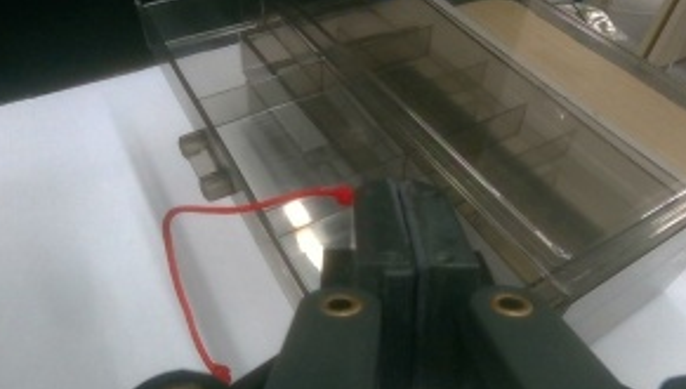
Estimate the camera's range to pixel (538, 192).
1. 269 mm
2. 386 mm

1.

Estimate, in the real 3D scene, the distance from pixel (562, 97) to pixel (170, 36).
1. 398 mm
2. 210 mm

2.

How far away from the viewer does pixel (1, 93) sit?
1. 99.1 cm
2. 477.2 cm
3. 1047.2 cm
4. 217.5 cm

1.

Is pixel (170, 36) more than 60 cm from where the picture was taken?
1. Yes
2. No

2.

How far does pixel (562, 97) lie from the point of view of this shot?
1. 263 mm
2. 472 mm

1.

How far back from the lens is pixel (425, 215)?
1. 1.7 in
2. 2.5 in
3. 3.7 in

3.

